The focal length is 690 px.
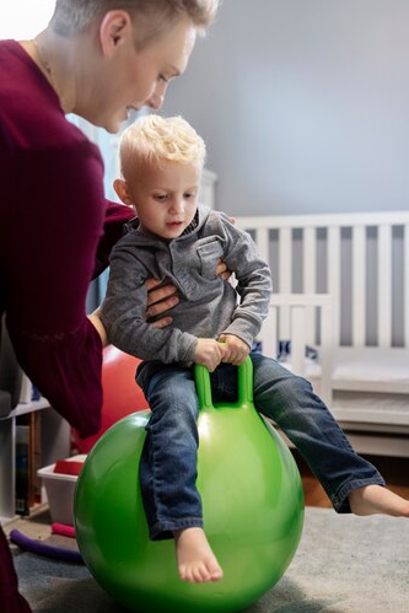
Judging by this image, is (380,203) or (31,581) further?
(380,203)

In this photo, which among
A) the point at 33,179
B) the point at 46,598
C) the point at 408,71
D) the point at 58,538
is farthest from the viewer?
the point at 408,71

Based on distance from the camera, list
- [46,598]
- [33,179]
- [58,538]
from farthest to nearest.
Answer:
[58,538] → [46,598] → [33,179]

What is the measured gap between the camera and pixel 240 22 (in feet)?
10.2

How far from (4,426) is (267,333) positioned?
0.88 m

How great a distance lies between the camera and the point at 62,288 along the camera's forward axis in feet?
2.75

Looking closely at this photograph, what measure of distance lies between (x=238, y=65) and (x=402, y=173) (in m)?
0.90

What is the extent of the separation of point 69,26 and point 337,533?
4.34 feet

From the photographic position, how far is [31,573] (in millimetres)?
1449

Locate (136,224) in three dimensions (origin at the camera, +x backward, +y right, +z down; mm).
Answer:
(-1277, -124, -152)

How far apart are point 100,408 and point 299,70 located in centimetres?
240

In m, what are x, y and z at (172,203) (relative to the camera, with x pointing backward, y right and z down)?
(-1.15, -0.05, -0.17)

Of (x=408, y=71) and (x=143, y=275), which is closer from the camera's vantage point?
(x=143, y=275)

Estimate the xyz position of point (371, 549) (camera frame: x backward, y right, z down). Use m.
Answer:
(-1.58, 0.38, 0.55)

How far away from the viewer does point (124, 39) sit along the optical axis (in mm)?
841

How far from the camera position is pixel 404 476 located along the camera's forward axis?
7.58ft

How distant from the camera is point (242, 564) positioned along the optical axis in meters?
1.09

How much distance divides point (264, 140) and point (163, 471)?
2.31m

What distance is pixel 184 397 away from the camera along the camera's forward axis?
44.7 inches

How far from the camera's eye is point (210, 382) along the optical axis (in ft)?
4.17

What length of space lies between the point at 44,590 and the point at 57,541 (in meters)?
0.28

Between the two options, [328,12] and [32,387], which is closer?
[32,387]

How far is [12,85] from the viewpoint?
82 cm
